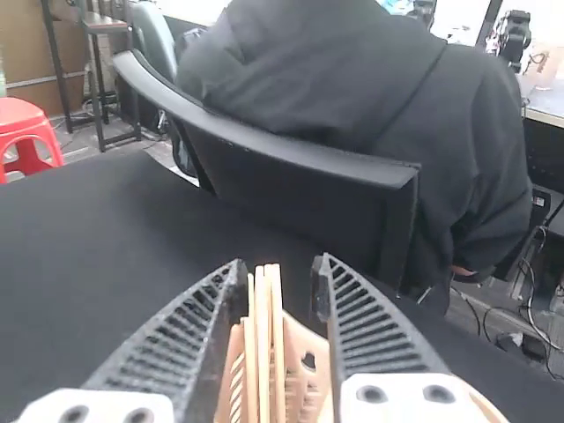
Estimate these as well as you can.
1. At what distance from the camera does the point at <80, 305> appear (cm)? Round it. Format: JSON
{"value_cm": 38}
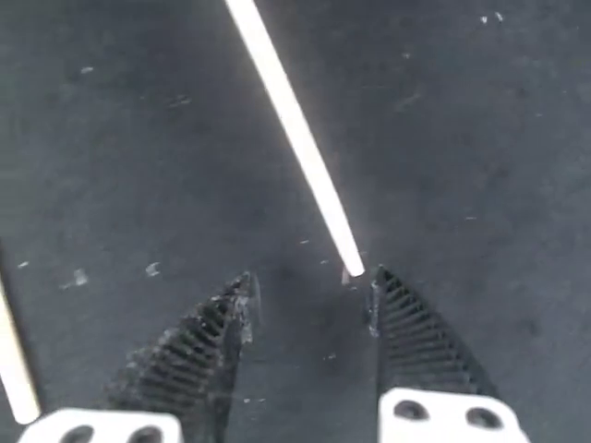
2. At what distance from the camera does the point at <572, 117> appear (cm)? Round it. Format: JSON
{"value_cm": 16}
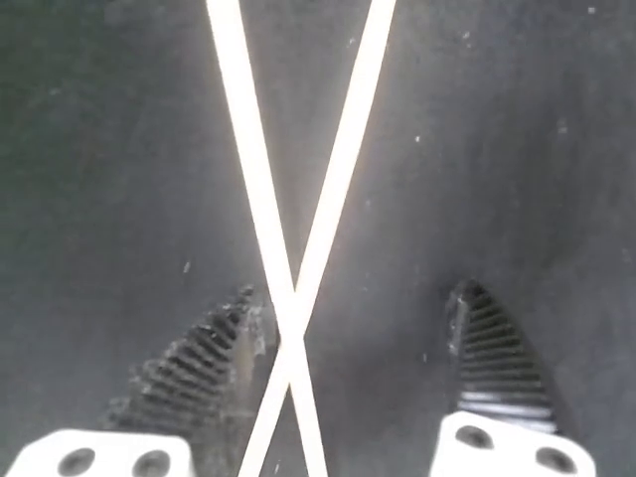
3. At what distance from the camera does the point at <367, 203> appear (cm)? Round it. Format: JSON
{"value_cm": 12}
